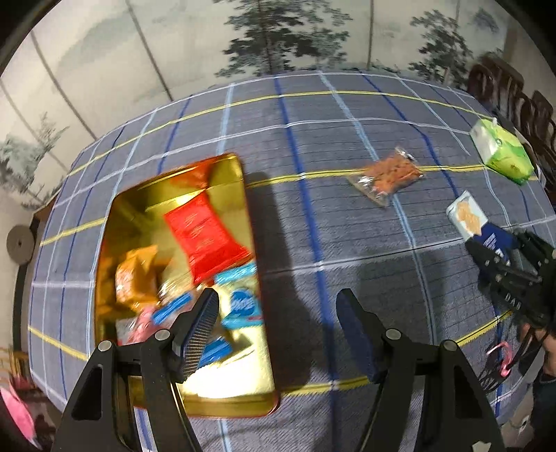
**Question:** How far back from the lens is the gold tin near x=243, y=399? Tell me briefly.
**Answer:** Somewhere near 14.7 centimetres.

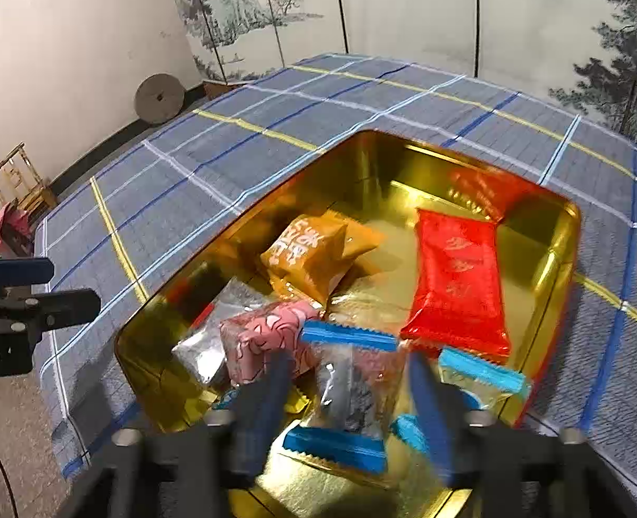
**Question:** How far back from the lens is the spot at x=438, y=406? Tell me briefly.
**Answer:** Somewhere near 7.7 centimetres.

